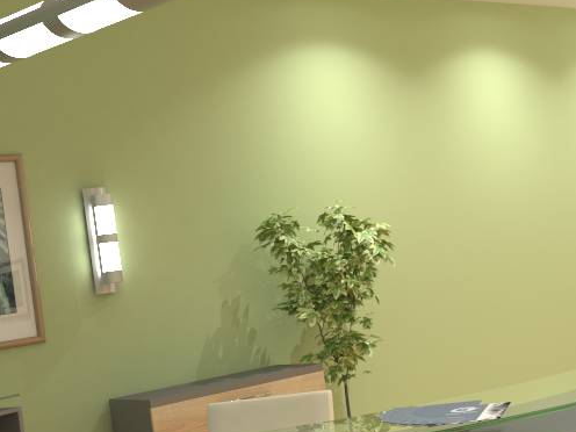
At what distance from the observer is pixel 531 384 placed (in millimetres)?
2486

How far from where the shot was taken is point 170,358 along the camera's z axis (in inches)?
230

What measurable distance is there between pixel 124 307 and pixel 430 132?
8.88ft

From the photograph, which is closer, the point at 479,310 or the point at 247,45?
the point at 247,45

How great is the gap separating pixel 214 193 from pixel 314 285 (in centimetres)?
81

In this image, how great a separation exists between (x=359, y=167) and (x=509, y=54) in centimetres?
186

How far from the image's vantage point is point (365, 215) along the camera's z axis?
6.82 meters

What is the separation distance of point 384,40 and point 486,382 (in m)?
2.52

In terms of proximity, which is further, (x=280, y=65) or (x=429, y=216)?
(x=429, y=216)

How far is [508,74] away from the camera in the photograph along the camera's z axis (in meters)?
7.87

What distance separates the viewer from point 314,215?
6.57 metres

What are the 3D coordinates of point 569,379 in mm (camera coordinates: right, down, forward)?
(686, 397, 2488)

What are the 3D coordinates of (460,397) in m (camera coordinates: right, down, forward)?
(0.41, 0.43, 2.45)

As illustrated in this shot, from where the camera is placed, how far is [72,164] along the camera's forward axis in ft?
18.5

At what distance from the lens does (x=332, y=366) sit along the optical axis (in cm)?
607

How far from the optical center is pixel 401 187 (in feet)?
23.1

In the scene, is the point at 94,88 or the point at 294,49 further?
the point at 294,49

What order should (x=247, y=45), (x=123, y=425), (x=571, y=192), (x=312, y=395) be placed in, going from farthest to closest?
(x=571, y=192) > (x=247, y=45) > (x=123, y=425) > (x=312, y=395)

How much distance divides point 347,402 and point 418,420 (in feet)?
13.0

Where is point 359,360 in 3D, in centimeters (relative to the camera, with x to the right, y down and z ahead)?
(46, 93, 663)

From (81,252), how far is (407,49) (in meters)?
2.91

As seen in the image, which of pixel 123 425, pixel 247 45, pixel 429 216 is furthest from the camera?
pixel 429 216

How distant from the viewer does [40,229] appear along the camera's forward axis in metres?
5.48
